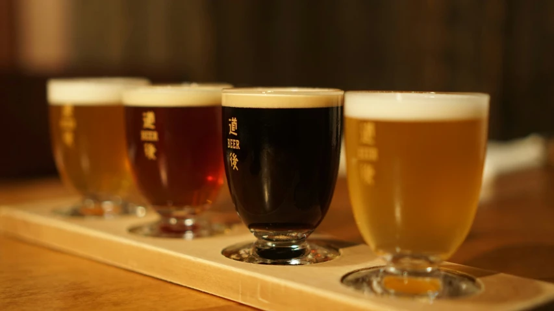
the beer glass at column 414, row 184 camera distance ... 52.4 centimetres
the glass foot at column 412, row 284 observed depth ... 53.6 centimetres
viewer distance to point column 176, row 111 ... 66.6 centimetres
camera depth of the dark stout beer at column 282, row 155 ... 58.3 centimetres
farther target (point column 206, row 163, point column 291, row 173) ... Point column 206, row 163
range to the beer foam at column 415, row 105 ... 52.0 centimetres
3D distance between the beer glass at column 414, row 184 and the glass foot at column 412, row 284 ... 5.1 centimetres
